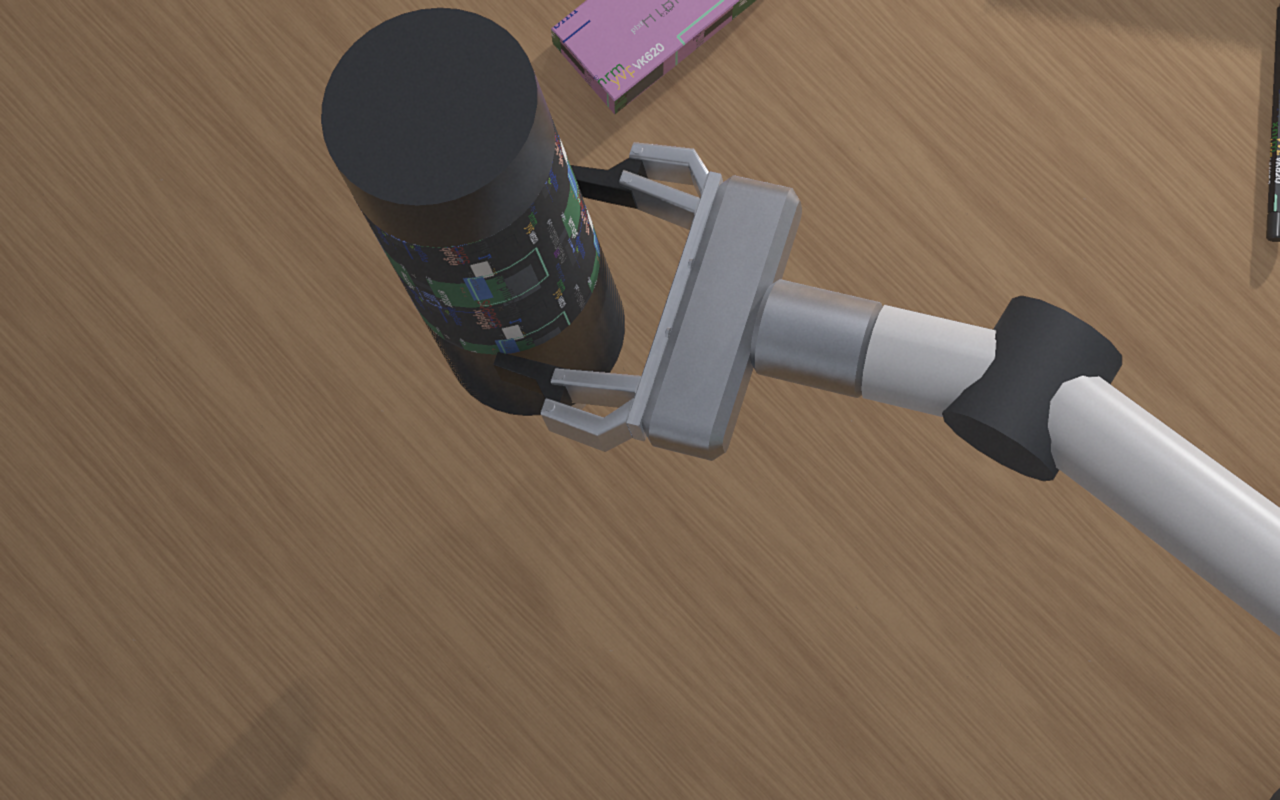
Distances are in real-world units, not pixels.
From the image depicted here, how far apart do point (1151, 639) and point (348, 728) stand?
0.42 metres

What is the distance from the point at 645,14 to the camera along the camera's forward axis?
141.0 cm

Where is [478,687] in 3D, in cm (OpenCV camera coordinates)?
(-8.3, 14.8, 136.6)

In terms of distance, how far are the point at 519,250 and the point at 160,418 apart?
36.6cm

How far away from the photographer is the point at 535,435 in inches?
54.78

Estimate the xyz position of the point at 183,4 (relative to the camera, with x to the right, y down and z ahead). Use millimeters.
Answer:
(-247, -214, 1438)

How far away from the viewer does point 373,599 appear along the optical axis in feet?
4.51

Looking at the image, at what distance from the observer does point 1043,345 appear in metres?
1.12

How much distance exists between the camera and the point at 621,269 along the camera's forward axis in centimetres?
140.9

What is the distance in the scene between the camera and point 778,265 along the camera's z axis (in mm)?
1170

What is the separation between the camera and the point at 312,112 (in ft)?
4.68

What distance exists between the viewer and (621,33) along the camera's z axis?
1.41m

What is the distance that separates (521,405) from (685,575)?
18.0 centimetres

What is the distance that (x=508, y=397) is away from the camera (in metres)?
1.23

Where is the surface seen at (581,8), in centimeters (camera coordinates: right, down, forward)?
(-3.1, -20.8, 141.1)

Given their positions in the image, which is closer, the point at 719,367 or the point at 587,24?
the point at 719,367

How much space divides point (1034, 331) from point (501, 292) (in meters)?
0.23

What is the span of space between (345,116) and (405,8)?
39.2cm

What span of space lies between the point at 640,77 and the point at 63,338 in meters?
0.33

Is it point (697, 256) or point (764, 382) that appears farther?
point (764, 382)
